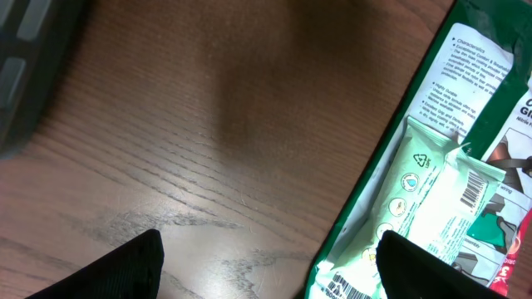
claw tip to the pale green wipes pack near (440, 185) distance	0.149 meters
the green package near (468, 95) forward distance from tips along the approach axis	0.123 meters
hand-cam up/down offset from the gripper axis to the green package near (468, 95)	0.022 meters up
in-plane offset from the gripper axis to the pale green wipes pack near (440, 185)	0.119 meters right / 0.030 meters down
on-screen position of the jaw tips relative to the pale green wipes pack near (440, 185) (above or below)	Below
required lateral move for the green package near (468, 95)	Right
